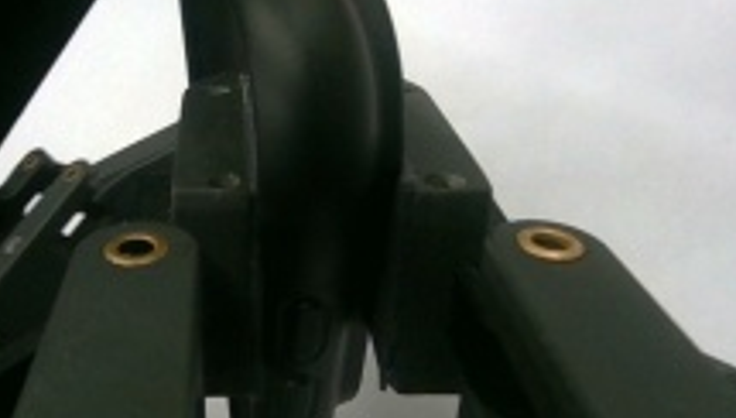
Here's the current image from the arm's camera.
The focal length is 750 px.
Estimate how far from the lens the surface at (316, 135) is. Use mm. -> 77 mm
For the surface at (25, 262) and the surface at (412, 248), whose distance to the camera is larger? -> the surface at (25, 262)
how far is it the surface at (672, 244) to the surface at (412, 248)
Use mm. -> 154 mm
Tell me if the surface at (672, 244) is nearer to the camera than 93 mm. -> no
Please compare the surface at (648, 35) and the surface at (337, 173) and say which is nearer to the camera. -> the surface at (337, 173)
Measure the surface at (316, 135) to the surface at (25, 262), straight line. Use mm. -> 118 mm
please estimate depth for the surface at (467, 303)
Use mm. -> 79 mm
